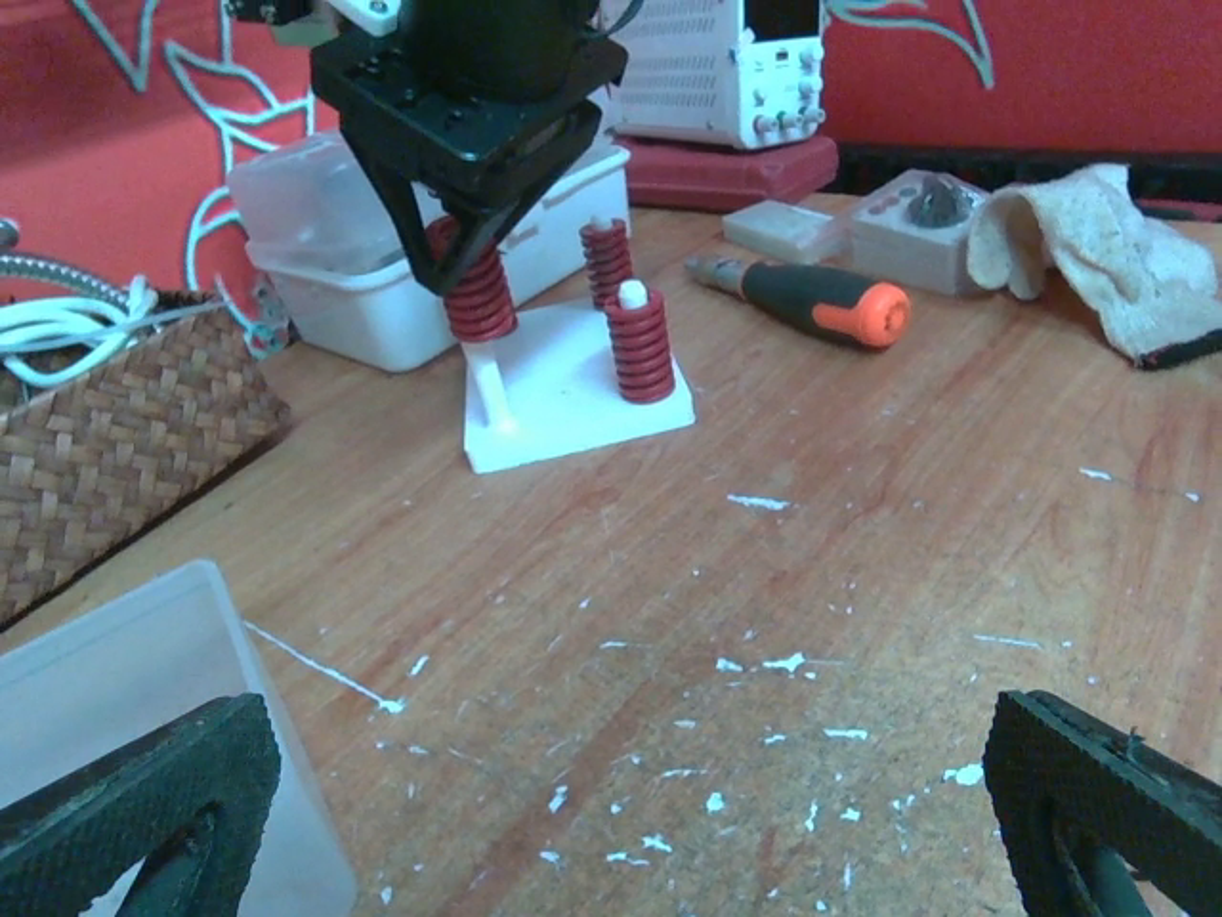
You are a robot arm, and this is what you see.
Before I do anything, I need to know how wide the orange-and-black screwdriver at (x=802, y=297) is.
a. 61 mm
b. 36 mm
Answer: b.
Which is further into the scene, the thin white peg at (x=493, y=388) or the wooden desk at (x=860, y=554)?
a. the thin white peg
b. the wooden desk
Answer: a.
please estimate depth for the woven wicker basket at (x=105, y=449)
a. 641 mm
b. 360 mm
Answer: b.
